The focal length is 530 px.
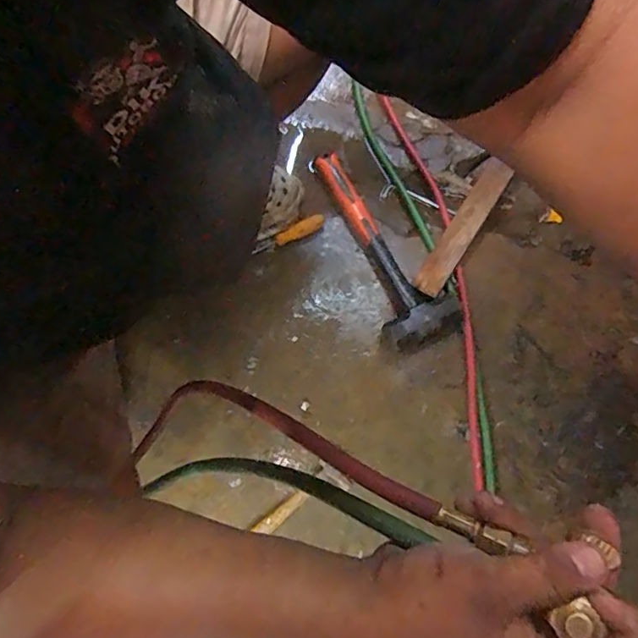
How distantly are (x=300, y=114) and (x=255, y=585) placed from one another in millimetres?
836

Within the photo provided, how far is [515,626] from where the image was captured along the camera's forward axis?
0.275 meters

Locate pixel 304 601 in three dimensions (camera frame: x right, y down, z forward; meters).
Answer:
(-0.008, 0.158, 0.306)

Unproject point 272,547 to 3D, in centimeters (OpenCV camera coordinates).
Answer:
(-2.9, 14.1, 33.6)

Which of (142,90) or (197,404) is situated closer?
(142,90)

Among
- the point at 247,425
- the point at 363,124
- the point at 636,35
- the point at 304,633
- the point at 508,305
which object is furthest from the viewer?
the point at 363,124

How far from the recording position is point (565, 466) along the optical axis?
77.7cm

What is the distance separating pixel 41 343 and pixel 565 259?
80.2 cm

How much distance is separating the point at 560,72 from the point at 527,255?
0.723 metres

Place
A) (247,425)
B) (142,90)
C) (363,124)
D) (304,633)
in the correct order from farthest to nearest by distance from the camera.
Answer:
(363,124) > (247,425) > (304,633) > (142,90)

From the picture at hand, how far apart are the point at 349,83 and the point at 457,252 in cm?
37.4

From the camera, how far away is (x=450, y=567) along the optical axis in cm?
28.0

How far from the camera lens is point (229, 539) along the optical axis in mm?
338

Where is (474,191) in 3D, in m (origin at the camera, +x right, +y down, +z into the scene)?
(0.270, -0.222, 0.918)

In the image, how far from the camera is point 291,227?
86.7 cm

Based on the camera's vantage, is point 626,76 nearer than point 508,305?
Yes

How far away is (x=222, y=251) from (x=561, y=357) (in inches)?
23.59

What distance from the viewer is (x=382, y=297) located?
2.799 ft

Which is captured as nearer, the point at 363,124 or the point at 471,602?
the point at 471,602

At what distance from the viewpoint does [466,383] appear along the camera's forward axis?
2.663ft

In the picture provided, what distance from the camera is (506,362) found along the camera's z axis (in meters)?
0.831

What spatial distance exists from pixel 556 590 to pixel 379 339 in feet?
1.880

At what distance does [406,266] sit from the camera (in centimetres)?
86.2
